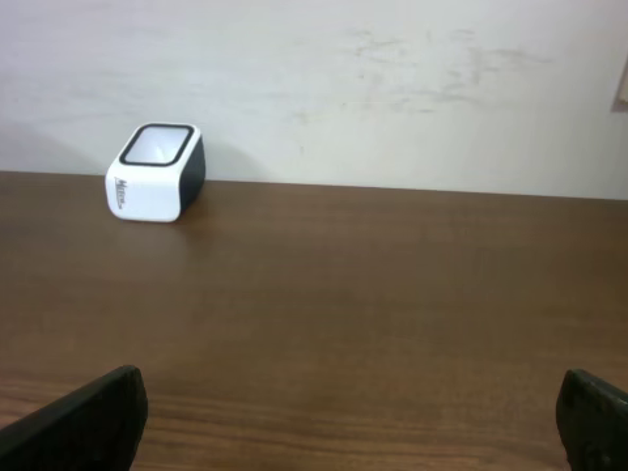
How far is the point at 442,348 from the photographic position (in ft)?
1.105

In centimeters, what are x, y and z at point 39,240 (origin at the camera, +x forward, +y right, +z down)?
(49.5, -30.3, 0.5)

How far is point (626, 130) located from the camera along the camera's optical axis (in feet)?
1.801

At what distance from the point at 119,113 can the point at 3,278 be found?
11.57 inches

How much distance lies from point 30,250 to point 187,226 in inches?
6.30

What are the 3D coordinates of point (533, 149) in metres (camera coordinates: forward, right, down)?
(0.579, 0.312, -0.122)

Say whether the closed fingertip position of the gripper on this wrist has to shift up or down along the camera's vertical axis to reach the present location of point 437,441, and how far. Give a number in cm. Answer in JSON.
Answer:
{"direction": "down", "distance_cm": 9.8}

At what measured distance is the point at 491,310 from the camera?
0.376 m

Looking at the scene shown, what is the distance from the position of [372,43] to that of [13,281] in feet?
1.566

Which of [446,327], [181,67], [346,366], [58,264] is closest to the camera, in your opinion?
[346,366]

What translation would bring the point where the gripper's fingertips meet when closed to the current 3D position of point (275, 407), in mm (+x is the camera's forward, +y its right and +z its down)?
(199, -34, 83)

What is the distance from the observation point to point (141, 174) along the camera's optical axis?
1.679 ft

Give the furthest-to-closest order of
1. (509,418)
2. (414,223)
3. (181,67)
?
(181,67)
(414,223)
(509,418)

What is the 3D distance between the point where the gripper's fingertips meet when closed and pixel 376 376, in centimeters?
23.4

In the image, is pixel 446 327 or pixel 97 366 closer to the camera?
pixel 97 366

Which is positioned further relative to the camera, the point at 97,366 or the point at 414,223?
the point at 414,223

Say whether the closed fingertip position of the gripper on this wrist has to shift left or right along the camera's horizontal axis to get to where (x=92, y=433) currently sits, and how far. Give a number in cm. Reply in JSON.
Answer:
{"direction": "left", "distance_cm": 4.8}

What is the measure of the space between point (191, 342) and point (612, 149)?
0.600 m

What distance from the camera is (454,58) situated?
534 mm

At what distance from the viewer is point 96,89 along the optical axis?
24.34 inches

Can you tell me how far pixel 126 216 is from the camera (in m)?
0.533

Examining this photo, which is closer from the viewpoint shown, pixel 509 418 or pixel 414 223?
pixel 509 418

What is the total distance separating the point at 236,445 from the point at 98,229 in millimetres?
347

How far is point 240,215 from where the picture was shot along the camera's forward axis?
54.8cm

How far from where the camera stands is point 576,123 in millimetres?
553

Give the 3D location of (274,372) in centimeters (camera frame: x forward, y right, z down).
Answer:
(32.0, -2.9, 10.2)

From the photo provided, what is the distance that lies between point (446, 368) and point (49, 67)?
2.110 ft
